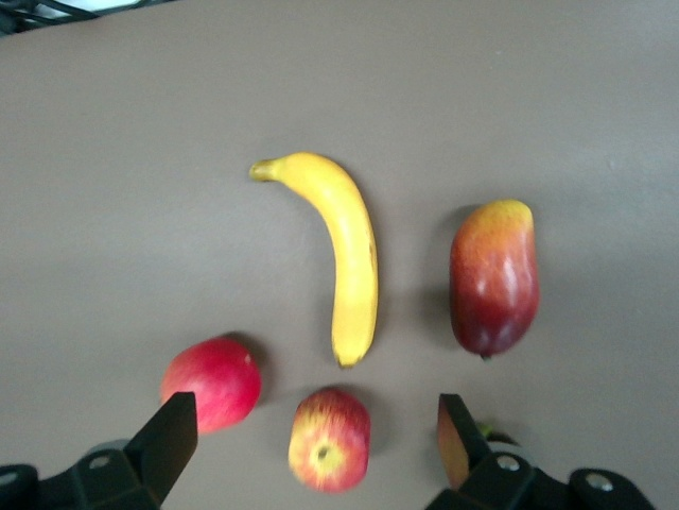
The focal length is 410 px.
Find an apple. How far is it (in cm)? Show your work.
Location: (330, 438)
Edge pixels: (290, 436), (370, 443)
Size in pixels = √((370 − 290)² + (443 − 436)²) = 80 px
Real size ≈ 6.2 cm
Depth = focal length × real size / size in pixels = 410 × 6.2 / 80 = 31.8 cm
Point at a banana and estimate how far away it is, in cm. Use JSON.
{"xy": [342, 249], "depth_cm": 32.4}
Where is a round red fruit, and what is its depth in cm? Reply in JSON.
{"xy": [211, 380], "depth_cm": 31.6}
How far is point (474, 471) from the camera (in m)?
0.104
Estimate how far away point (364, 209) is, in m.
0.328
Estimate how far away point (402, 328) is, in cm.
36.2
